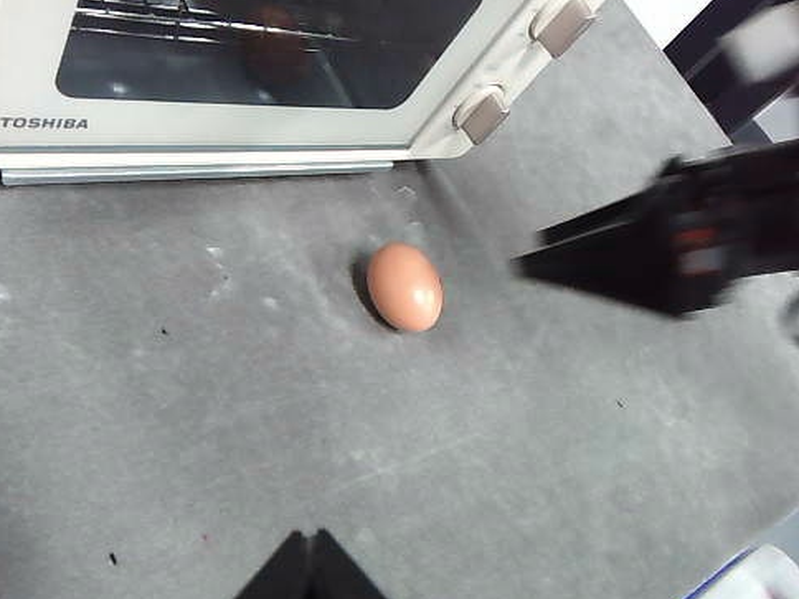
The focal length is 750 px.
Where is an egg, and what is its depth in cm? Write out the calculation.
Pixel: (406, 289)
Edge pixels: (389, 243), (418, 331)
Size in the image = √((418 - 389)² + (331 - 243)²) = 93 px
True size ≈ 5.8 cm
Depth = focal length × true size / size in the image = 750 × 5.8 / 93 = 46.8 cm
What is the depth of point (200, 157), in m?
0.419
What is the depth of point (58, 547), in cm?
31.3
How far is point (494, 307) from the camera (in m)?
0.537
